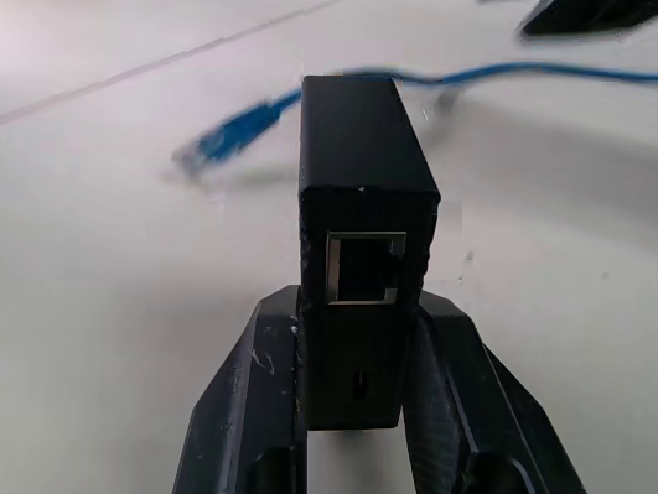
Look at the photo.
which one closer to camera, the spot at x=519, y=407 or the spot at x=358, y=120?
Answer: the spot at x=519, y=407
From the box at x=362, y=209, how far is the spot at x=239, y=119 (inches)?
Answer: 5.4in
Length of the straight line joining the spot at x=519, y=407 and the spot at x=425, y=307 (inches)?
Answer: 0.9in
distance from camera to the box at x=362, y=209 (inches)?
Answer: 2.9in
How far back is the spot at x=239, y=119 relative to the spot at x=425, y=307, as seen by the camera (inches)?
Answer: 4.4in
